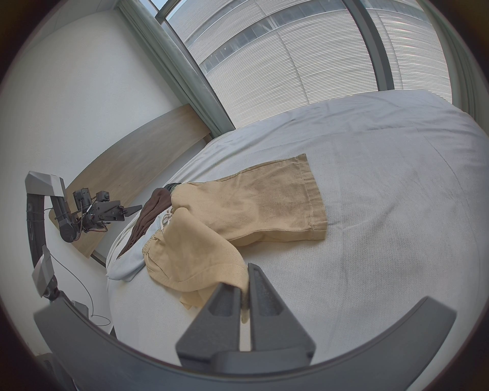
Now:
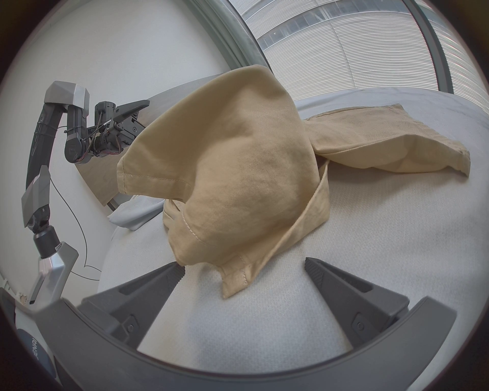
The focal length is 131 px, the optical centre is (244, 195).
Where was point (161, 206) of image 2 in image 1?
[144, 262]
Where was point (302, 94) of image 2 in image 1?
[247, 120]
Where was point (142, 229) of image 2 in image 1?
[136, 280]
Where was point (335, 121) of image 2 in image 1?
[245, 188]
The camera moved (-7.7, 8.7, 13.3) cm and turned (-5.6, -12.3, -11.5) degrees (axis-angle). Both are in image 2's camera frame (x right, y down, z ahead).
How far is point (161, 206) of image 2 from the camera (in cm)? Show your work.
In image 1: (144, 262)
Lens distortion: too large to triangulate
Depth by eye: about 26.2 cm
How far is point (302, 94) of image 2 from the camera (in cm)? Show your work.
In image 1: (247, 120)
Lens distortion: too large to triangulate
Depth by eye: about 87.9 cm
